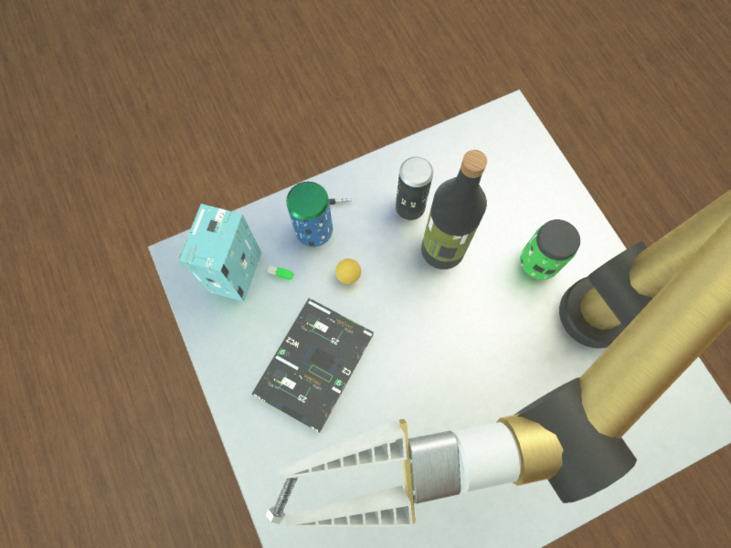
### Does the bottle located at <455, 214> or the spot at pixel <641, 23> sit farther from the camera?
the spot at pixel <641, 23>

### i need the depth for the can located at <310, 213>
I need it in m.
0.86 m

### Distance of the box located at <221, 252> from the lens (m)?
0.80 m

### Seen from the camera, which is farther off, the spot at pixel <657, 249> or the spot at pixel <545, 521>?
the spot at pixel <545, 521>

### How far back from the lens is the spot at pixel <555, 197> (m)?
1.00 m

